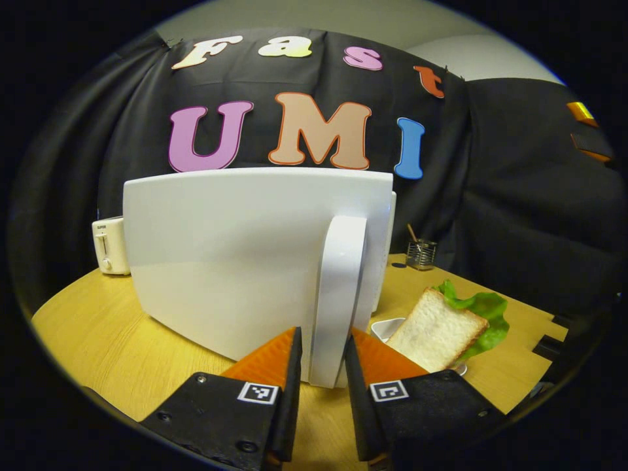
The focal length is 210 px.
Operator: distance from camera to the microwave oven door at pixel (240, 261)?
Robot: Roughly 138mm from the viewpoint.
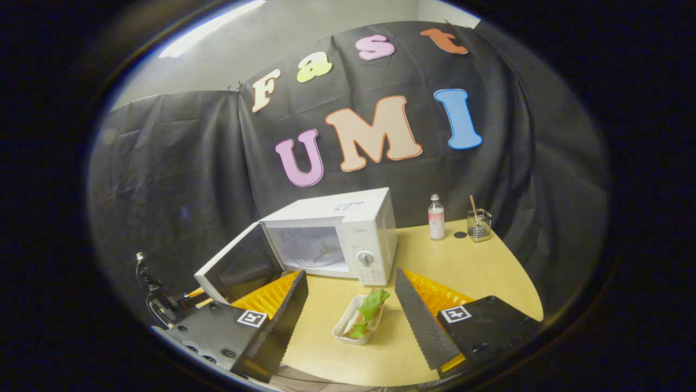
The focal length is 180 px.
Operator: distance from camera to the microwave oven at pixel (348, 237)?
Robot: Roughly 419mm from the viewpoint.
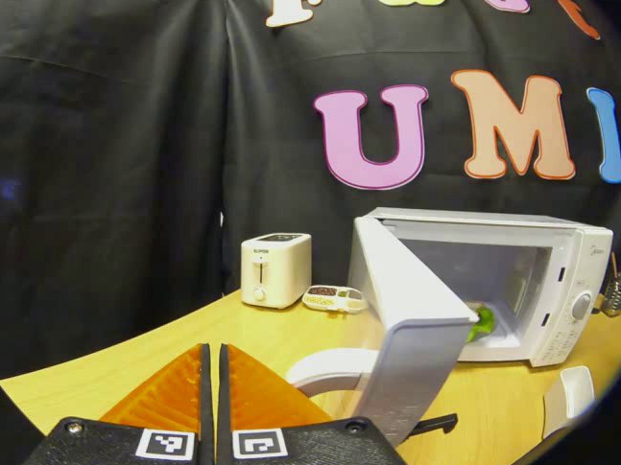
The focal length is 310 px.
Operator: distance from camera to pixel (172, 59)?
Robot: Roughly 654mm from the viewpoint.
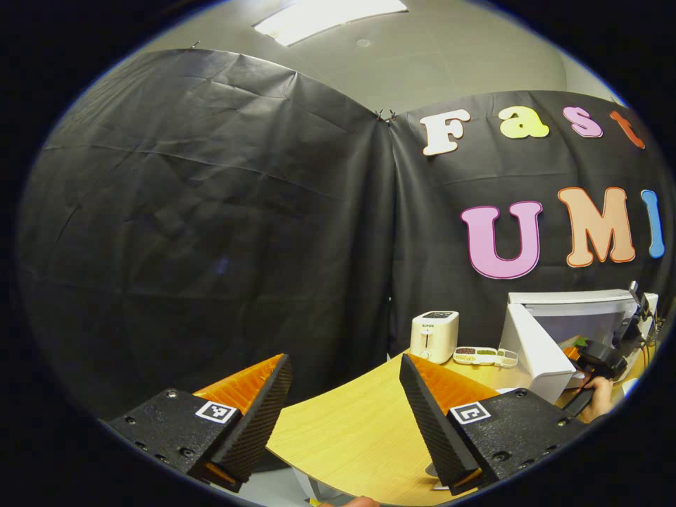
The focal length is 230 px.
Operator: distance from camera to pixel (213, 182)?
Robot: Roughly 459mm from the viewpoint.
